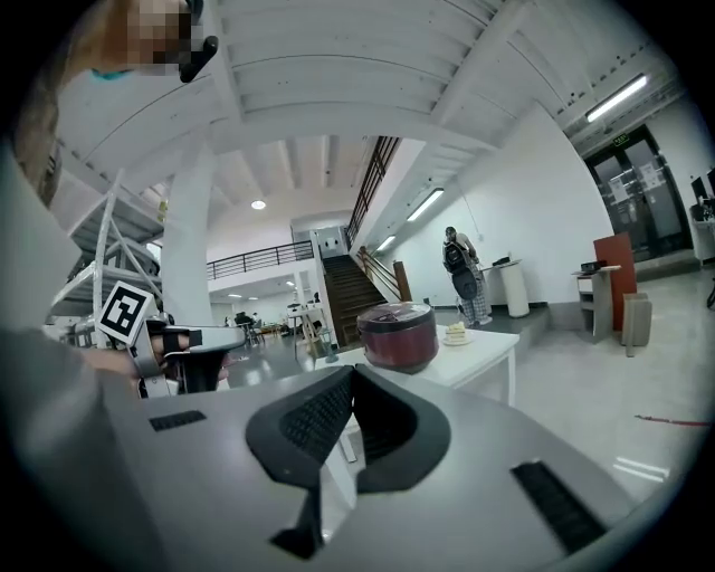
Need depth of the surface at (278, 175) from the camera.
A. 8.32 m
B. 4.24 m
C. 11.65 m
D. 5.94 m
D
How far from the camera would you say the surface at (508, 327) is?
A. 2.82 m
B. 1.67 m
B
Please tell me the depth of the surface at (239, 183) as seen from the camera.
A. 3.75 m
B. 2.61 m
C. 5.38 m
C
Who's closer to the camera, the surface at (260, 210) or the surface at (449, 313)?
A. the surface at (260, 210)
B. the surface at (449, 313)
B
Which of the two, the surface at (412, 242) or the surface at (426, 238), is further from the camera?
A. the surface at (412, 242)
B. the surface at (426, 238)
A
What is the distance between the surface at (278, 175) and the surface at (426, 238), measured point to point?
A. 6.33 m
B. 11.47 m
A
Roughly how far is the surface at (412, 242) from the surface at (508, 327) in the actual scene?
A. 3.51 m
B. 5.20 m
A
